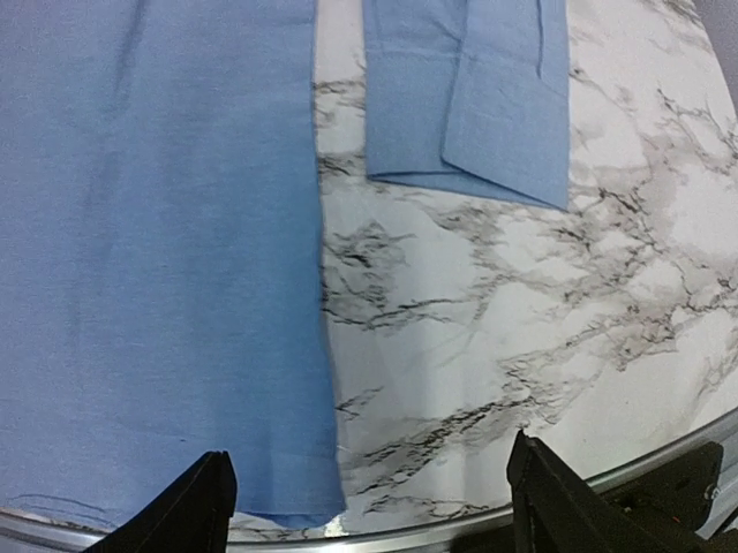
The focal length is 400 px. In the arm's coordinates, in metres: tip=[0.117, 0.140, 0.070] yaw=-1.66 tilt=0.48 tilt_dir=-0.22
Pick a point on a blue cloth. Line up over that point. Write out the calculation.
Blue cloth: at (467, 75)
Going straight down, the gripper lands at: (352, 404)
Gap right in the picture ≈ 0.054 m
Gap up in the picture ≈ 0.141 m
Picture right, in the arm's axes = (cos(yaw), sin(yaw)) = (cos(-1.66), sin(-1.66)) = (-0.089, -0.996)
Picture up, in the arm's axes = (-sin(yaw), cos(yaw)) = (0.996, -0.089)
Move = gap right × picture right + gap up × picture up = 0.054 × (-0.089, -0.996) + 0.141 × (0.996, -0.089) = (0.136, -0.066) m
Target = tip + move = (0.117, 0.140) + (0.136, -0.066) = (0.253, 0.074) m
Length of the move = √(0.136² + (-0.066)²) = 0.151 m
Lined up already (within 0.02 m)? 0.151 ≥ 0.02, so no
